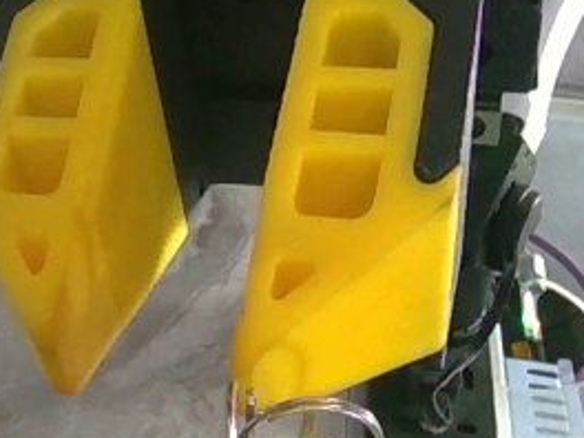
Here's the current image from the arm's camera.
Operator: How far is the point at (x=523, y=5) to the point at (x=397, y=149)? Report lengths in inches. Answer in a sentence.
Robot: My estimate is 2.4 inches.
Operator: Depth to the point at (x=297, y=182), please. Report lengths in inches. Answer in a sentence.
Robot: That's 4.6 inches.
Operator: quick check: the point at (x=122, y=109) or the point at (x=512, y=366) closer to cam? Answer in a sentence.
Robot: It's the point at (x=122, y=109).
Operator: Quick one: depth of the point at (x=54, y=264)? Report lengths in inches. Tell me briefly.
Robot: Estimated at 4.6 inches.
